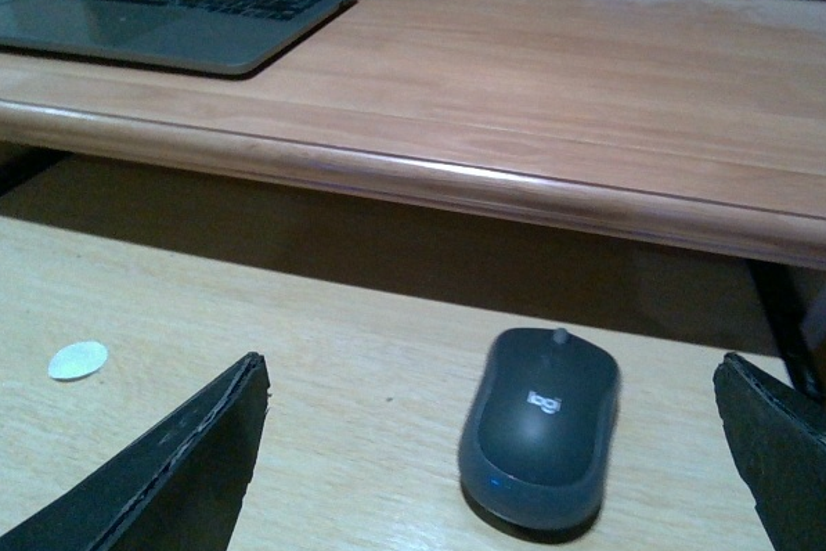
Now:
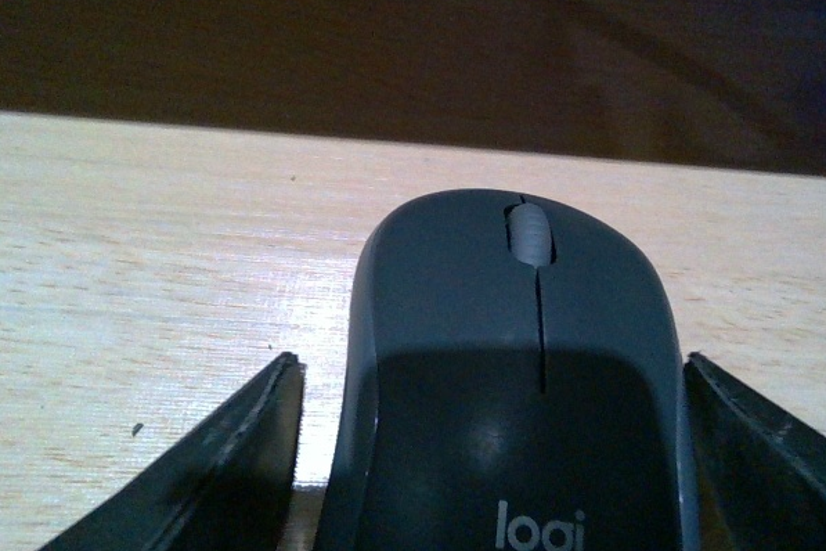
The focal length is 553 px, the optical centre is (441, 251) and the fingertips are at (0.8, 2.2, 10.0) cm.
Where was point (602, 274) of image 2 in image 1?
[585, 350]
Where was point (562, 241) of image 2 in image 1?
[567, 341]
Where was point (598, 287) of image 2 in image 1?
[583, 352]
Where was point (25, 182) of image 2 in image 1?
[352, 310]
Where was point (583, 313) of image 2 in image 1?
[575, 356]
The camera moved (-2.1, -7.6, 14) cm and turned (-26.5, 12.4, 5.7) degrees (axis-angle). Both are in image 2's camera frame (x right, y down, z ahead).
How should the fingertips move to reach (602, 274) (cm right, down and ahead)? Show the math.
Match in image 1: (585, 350)
Lens distortion: small
With the camera's turn undone = (585, 350) rotated by (26.5, -12.4, -5.7) degrees = (459, 80)
Parallax in y = 80 - 274 = -194 px
Pixels from centre = 80 - 251 = -171 px
Depth = (focal length × move down - pixels from centre × move ahead) / parallax = (553 × (-7.6) - (-171) × 14) / (-194) = (-4202.8 - (-2394)) / (-194) = -1808.8 / (-194) = 9.3 cm
Right of the camera = (x - centre x) × depth / focal length = (602 - 441) × 9.3 / 553 = 2.7 cm
Down from the camera = (y - centre y) × depth / focal length = (274 - 251) × 9.3 / 553 = 0.4 cm
Offset = (right, down, depth) - fingertips = (2.7, 0.4, 9.3) - (0.8, 2.2, 10.0) = (1.9, -1.8, -0.7) cm
Between the fingers? no
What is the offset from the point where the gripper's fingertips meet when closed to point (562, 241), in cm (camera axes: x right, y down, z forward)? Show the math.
Match in image 1: (567, 341)
Lens distortion: small
With the camera's turn undone = (567, 341) rotated by (26.5, -12.4, -5.7) degrees = (441, 72)
Parallax in y = 72 - 241 = -169 px
Pixels from centre = 72 - 251 = -179 px
Depth = (focal length × move down - pixels from centre × move ahead) / parallax = (553 × (-7.6) - (-179) × 14) / (-169) = (-4202.8 - (-2506)) / (-169) = -1696.8 / (-169) = 10.0 cm
Right of the camera = (x - centre x) × depth / focal length = (562 - 441) × 10.0 / 553 = 2.2 cm
Down from the camera = (y - centre y) × depth / focal length = (241 - 251) × 10.0 / 553 = -0.2 cm
Offset = (right, down, depth) - fingertips = (2.2, -0.2, 10.0) - (0.8, 2.2, 10.0) = (1.4, -2.4, 0.0) cm
Between the fingers? no
